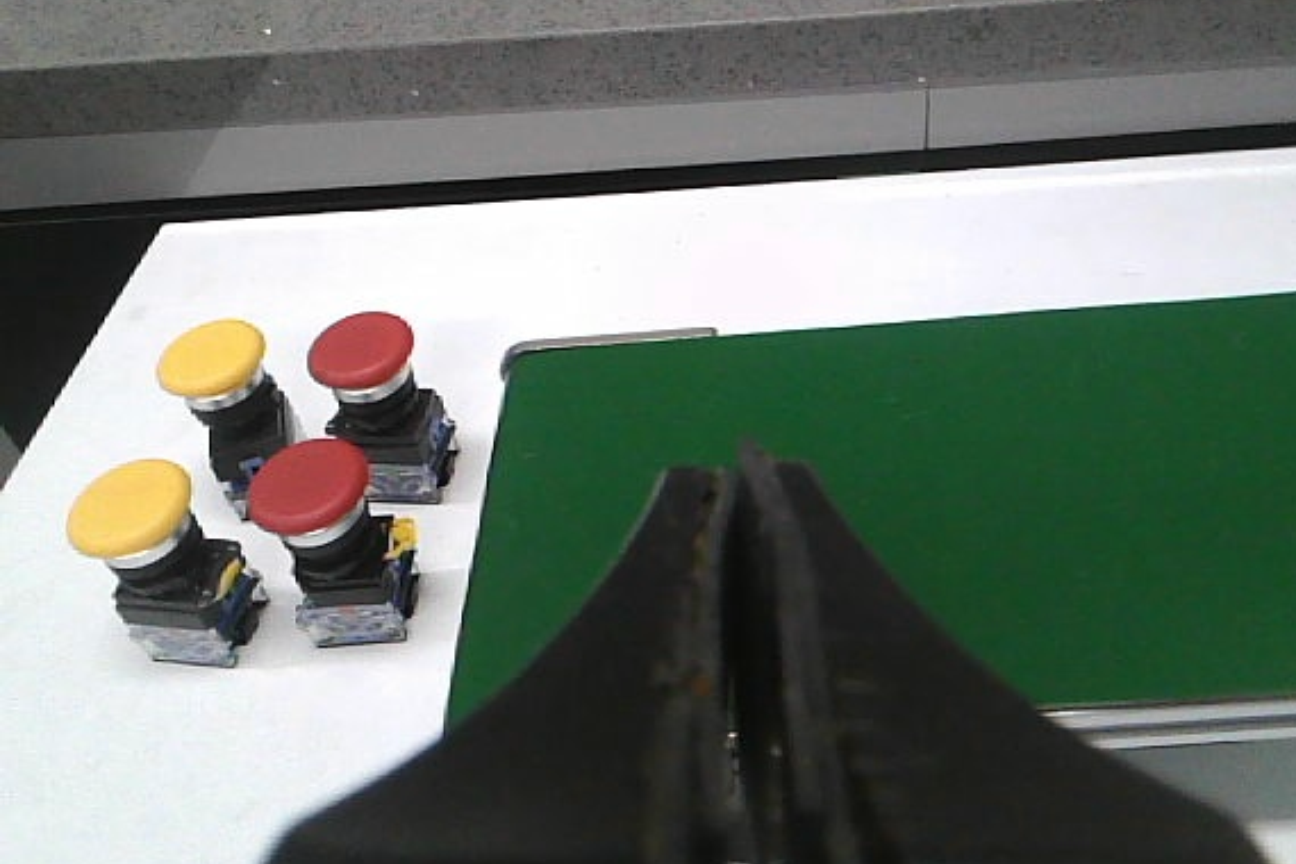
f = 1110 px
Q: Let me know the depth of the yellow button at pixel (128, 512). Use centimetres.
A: 36 cm.
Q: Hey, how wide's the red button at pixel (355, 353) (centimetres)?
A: 4 cm.
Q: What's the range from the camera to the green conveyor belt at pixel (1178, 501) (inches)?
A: 13 in.
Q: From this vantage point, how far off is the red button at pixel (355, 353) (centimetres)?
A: 41 cm.
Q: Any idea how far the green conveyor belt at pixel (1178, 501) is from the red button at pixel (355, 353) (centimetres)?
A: 28 cm.
